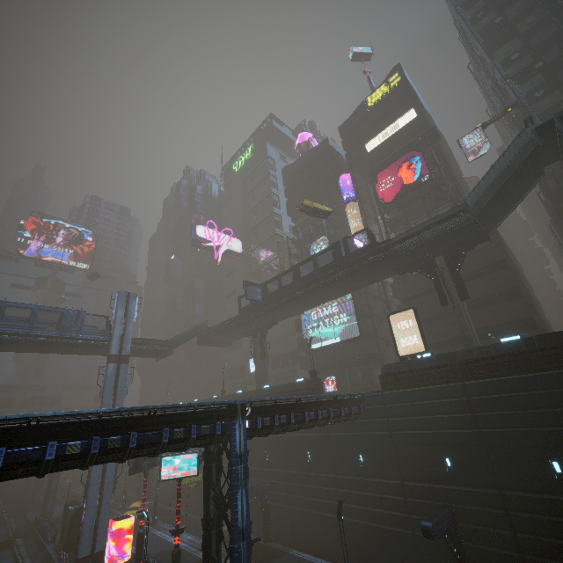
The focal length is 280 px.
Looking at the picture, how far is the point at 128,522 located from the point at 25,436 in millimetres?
39643

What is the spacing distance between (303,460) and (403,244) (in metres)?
22.2

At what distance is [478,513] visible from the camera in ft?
55.1

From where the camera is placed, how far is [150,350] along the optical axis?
3725cm

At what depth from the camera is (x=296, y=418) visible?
17938mm

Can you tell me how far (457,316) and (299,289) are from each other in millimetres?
15905

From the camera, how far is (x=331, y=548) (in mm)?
23000

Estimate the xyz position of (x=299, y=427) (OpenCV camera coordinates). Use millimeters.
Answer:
(1196, 9715, 18672)

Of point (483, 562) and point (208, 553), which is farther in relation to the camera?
point (483, 562)

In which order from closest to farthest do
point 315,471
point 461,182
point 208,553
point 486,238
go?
point 208,553 < point 486,238 < point 315,471 < point 461,182

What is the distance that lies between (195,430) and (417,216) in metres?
34.8

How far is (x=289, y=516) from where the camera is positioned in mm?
26469

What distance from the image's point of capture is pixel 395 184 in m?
36.3

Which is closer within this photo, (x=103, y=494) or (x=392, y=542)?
(x=392, y=542)

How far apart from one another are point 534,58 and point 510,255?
20.0m

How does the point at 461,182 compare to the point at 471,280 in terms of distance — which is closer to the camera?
the point at 471,280

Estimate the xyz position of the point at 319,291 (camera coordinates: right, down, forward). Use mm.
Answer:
(4337, 1147, 31906)

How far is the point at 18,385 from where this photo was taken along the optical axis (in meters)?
74.5

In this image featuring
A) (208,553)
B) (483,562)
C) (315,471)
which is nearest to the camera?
(208,553)

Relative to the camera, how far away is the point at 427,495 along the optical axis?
18.8m

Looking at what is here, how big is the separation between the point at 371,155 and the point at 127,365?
145ft

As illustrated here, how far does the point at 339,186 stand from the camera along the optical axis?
49594 mm

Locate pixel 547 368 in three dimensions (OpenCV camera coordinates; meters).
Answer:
(15.97, 5.20, 16.89)
